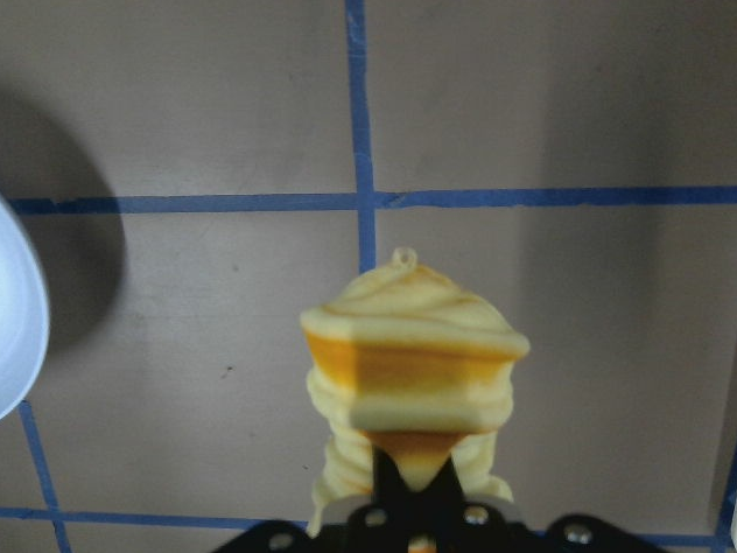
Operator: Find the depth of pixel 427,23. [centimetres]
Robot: ~27.7 centimetres
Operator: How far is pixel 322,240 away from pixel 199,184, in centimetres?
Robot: ~7.8 centimetres
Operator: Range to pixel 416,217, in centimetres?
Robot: ~31.2 centimetres
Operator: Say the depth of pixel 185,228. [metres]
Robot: ~0.326 metres
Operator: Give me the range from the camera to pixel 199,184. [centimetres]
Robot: ~31.6 centimetres
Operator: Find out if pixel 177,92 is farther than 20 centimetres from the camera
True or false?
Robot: true
